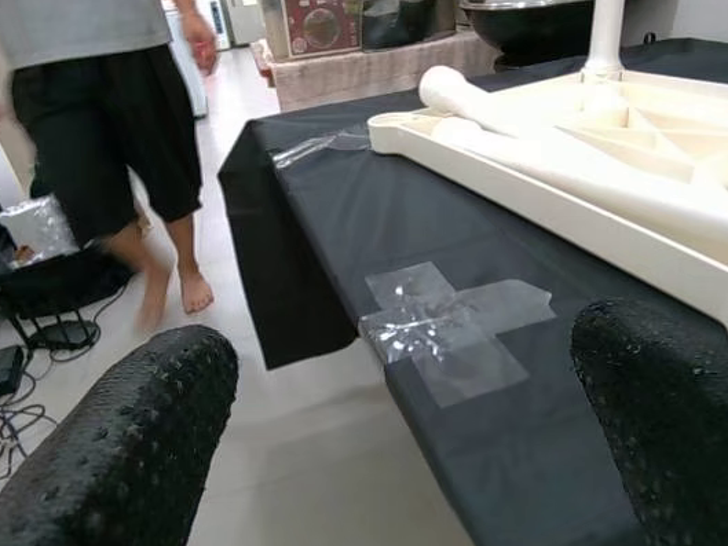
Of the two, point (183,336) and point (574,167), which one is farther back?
point (574,167)
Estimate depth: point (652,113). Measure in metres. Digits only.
0.609
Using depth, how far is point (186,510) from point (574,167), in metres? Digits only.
0.414
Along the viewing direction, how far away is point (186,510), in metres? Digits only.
0.079
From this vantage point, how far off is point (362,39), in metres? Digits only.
1.309
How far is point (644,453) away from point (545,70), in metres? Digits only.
0.960
